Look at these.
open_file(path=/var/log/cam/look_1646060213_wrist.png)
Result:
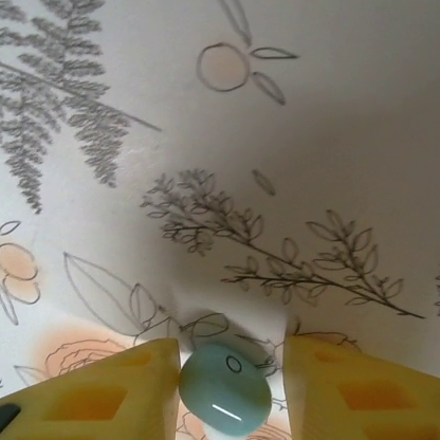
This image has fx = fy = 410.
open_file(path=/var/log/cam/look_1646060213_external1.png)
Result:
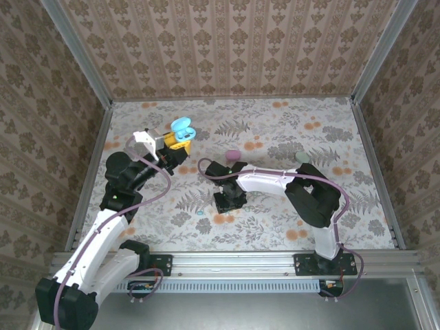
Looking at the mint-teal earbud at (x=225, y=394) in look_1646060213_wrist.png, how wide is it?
2.2cm
